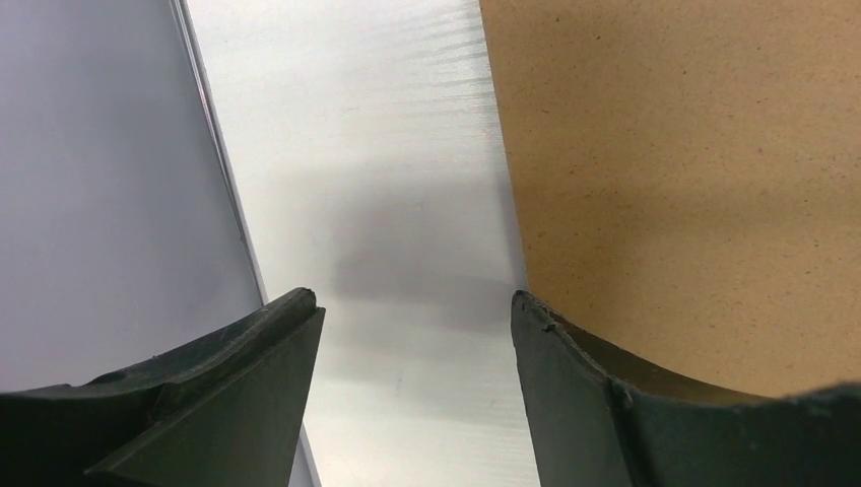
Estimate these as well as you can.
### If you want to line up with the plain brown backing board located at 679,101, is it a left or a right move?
right

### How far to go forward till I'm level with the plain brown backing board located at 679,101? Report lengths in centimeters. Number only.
2.2

